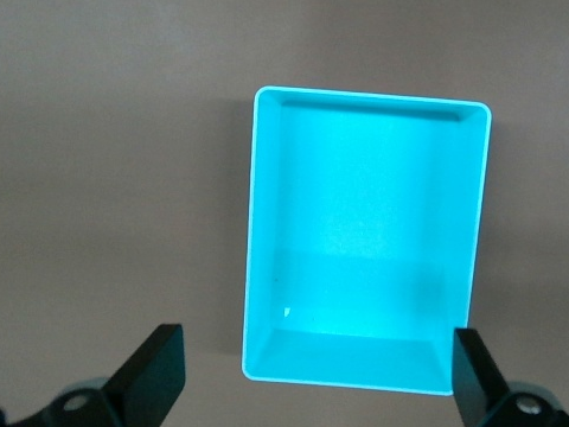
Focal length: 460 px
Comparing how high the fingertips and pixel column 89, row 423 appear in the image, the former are higher.
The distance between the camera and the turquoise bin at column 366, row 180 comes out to 57.8 centimeters.
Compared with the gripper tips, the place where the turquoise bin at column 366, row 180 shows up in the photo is higher.
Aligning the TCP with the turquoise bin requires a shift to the right.
